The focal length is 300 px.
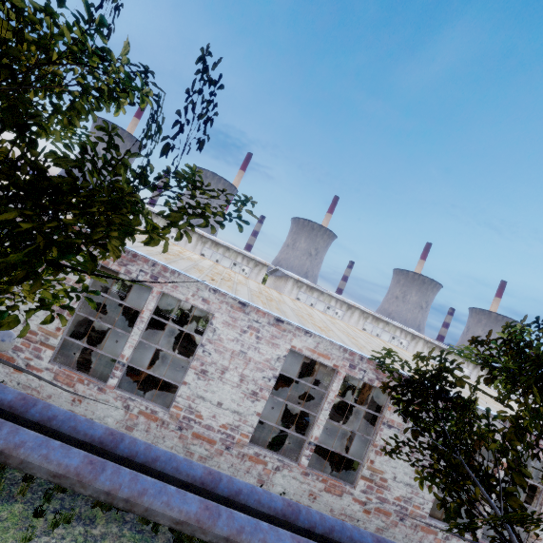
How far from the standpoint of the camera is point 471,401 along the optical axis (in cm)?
560

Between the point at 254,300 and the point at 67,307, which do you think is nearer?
the point at 67,307

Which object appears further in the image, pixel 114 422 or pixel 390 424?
pixel 390 424

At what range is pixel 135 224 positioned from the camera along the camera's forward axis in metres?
1.97

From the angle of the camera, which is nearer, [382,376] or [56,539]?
[56,539]

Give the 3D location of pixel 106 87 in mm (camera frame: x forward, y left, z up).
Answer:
(3497, 1992, 2218)

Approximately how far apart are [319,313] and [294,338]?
217 inches

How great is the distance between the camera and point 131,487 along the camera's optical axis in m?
5.78

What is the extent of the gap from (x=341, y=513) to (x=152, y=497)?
6720mm

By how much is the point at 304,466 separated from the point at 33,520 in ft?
22.4

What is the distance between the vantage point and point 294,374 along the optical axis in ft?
72.6

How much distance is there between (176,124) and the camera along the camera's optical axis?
9.65 feet

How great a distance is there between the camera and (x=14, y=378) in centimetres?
842

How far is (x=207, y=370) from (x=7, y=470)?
4.74 m

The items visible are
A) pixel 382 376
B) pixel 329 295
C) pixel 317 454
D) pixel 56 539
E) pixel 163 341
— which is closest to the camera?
pixel 56 539

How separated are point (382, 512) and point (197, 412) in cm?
663

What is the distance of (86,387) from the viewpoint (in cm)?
869

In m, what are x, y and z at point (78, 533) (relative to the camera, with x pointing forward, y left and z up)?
(5.80, 3.64, -4.91)

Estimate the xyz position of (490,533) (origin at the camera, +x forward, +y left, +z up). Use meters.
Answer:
(11.32, -7.61, -9.14)

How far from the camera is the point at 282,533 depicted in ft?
21.0

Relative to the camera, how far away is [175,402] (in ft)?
29.7

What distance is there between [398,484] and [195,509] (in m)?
7.16

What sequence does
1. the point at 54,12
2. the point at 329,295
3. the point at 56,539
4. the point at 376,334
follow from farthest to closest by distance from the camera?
the point at 376,334 > the point at 329,295 > the point at 56,539 > the point at 54,12
